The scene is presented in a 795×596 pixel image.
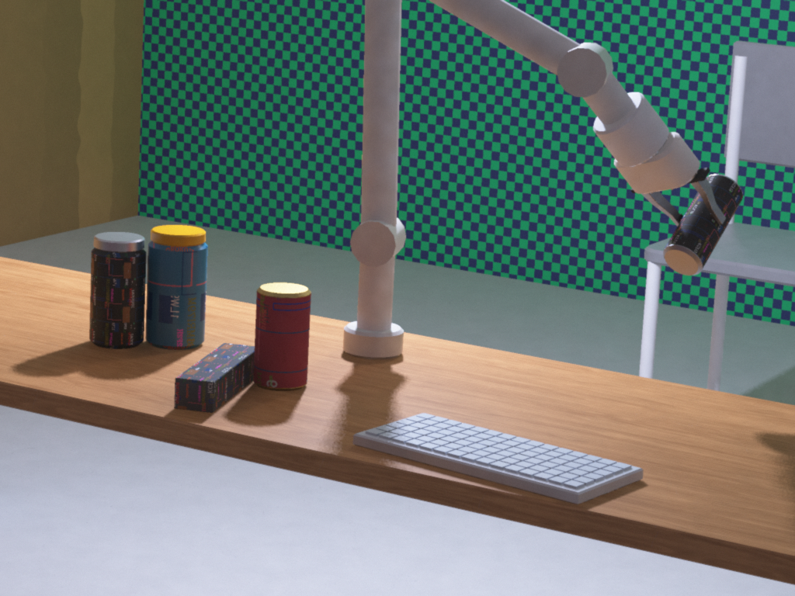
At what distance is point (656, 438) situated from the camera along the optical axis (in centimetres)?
271.2

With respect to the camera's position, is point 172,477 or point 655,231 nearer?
point 172,477

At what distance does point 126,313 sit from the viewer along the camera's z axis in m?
2.98

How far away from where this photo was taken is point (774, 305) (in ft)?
20.21

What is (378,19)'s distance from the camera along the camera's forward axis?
2923mm

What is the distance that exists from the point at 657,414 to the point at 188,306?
0.62m

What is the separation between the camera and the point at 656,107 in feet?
20.46

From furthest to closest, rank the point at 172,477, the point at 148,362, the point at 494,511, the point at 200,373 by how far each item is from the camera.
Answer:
the point at 172,477 > the point at 148,362 > the point at 200,373 > the point at 494,511

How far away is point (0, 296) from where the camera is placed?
324.6 centimetres

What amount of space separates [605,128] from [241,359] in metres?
0.52

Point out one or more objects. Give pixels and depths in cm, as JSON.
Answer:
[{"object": "keyboard", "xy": [500, 458], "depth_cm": 253.9}]

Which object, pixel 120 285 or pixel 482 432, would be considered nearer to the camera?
pixel 482 432

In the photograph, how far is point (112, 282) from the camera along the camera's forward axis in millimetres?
2963

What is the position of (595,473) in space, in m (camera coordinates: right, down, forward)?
(0.212, 0.189, 2.504)

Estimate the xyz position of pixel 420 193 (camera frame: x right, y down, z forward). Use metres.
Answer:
(0.065, -0.298, 6.648)

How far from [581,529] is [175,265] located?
769 millimetres

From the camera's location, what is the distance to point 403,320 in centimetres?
597.9

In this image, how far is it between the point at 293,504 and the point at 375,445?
1.86m
